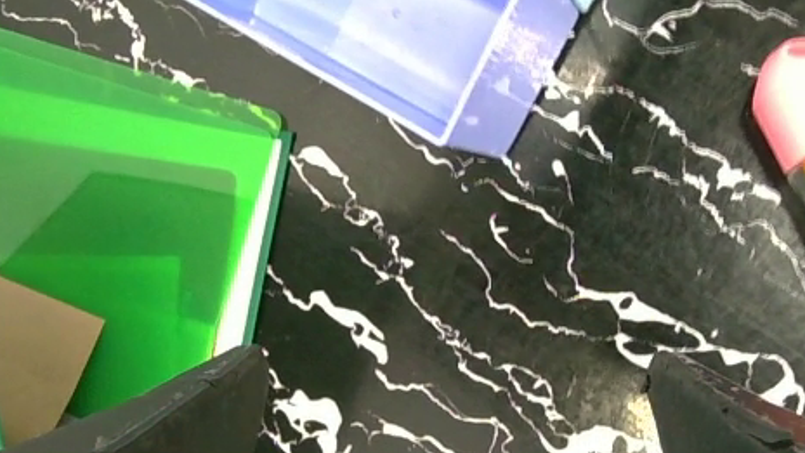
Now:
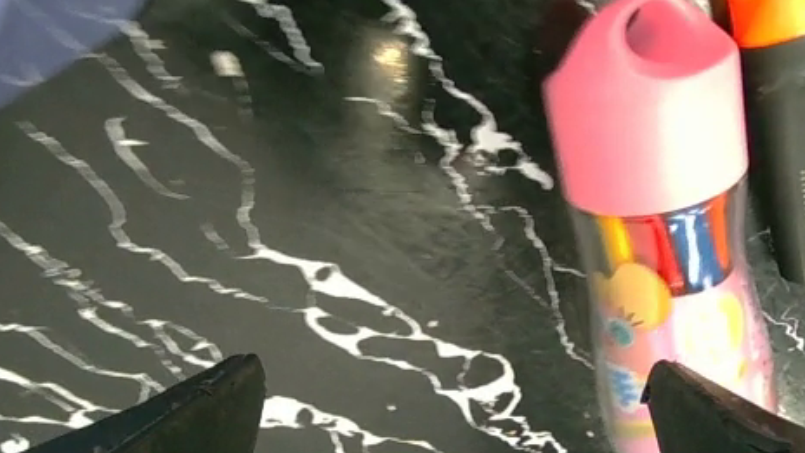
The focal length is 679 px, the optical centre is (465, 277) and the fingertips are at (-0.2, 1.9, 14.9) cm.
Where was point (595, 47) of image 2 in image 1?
[771, 63]
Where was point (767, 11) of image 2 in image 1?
out of view
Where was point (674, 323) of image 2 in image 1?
out of view
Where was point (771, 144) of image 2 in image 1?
out of view
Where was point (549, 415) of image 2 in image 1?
out of view
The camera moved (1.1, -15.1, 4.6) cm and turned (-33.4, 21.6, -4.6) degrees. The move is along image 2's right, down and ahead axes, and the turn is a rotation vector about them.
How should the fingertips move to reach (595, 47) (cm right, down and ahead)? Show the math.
Same point in image 1: (771, 63)
Lens distortion: small
With the camera's turn undone = (771, 63) rotated by (33.4, -21.6, 4.6) degrees = (598, -453)
Disparity in y = -453 − 47 = -500 px
Pixels from centre = -453 − 277 = -730 px
Depth = (focal length × move down − pixels from centre × move ahead) / disparity = (679 × (-15.1) − (-730) × 4.6) / (-500) = (-10252.9 − (-3358)) / (-500) = -6894.9 / (-500) = 13.8 cm
Right of the camera = (x − centre x) × depth / focal length = (595 − 465) × 13.8 / 679 = 2.6 cm
Down from the camera = (y − centre y) × depth / focal length = (47 − 277) × 13.8 / 679 = -4.7 cm
Offset = (right, down, depth) − fingertips = (2.6, -4.7, 13.8) − (-0.2, 1.9, 14.9) = (2.8, -6.6, -1.1) cm
Would closing now pinch that exact spot? no
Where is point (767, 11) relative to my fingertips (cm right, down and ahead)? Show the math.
Same point in image 1: out of view, so can't triangulate
Depth ≈ 14.8 cm
Right of the camera ≈ 6.7 cm
Down from the camera ≈ -5.9 cm
Offset = (right, down, depth) − fingertips = (6.7, -5.9, 14.8) − (-0.2, 1.9, 14.9) = (6.9, -7.8, -0.1) cm
Would closing now pinch that exact spot? no
